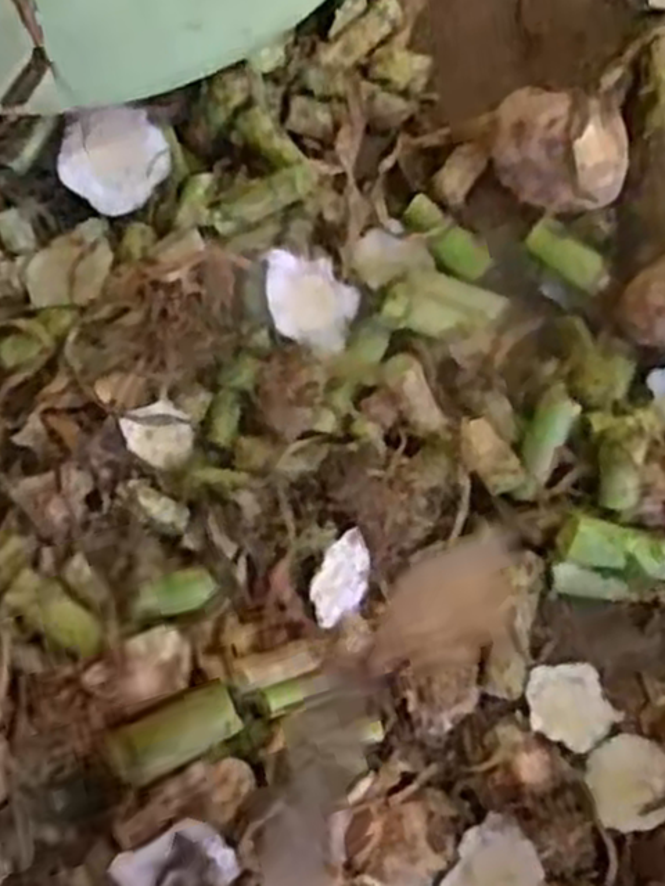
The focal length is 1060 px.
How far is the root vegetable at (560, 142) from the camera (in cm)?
48.8
